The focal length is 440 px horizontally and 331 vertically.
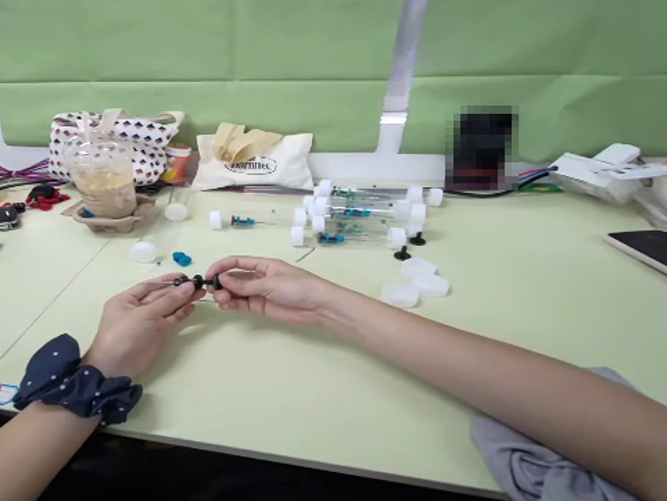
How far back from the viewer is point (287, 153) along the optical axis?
72.9cm

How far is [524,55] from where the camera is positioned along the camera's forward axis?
662 mm

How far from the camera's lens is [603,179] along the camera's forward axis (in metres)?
0.70

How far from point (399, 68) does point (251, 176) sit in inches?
12.88

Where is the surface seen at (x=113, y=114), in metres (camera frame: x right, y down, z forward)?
(-0.346, -0.287, 0.619)

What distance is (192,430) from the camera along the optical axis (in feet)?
1.14

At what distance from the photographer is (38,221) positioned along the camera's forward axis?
1.961 ft

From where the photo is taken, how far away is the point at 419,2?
25.88 inches

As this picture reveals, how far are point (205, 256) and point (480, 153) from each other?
49.6 centimetres

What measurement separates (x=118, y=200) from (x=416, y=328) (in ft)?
1.36

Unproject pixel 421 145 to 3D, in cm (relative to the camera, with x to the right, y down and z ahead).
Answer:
(13.4, -22.8, 76.7)

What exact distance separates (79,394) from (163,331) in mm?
113

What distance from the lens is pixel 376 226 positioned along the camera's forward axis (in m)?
0.64

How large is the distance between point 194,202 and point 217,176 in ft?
0.27

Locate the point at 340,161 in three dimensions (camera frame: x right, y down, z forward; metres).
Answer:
(0.009, -0.204, 0.774)

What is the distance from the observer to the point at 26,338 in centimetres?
39.3

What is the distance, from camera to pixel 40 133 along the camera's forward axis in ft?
2.23
